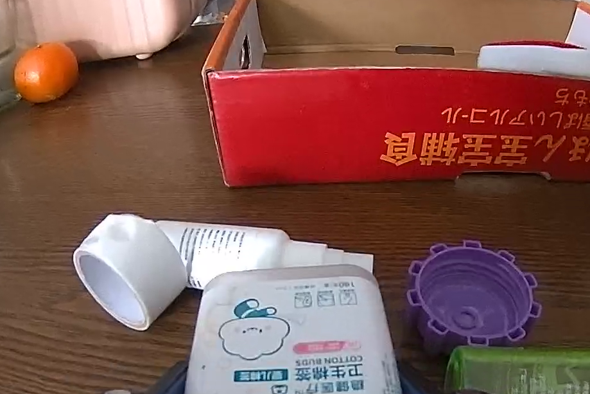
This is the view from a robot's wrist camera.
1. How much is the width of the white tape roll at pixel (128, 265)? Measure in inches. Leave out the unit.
1.7
